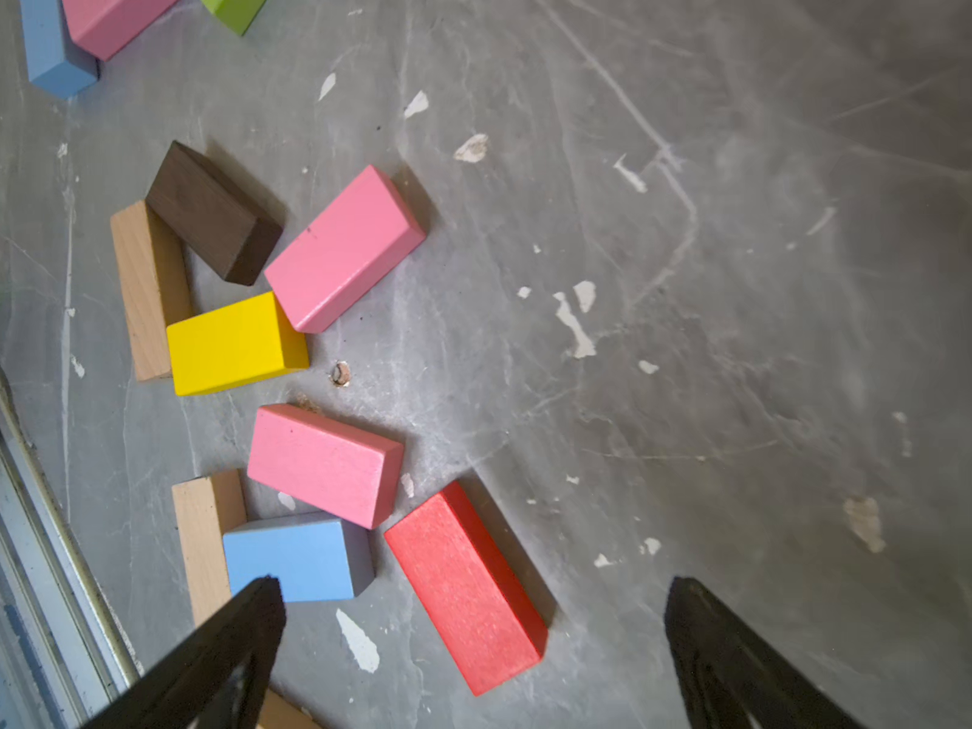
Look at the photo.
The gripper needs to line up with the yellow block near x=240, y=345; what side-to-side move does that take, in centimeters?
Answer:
Something like 9.6 centimeters to the left.
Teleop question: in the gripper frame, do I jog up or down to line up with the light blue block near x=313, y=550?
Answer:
You'd move down.
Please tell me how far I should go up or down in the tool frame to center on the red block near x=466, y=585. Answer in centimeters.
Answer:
Move the gripper 4.1 centimeters down.
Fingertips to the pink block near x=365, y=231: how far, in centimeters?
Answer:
It's 12.0 centimeters.
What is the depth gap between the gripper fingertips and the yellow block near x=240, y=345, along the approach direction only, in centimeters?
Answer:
9.5 centimeters ahead.
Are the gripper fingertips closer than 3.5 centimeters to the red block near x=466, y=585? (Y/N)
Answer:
N
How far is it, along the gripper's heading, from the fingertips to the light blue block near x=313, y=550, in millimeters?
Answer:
Approx. 53 millimeters.
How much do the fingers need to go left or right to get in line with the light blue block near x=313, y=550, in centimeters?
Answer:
Should be 6.2 centimeters to the left.
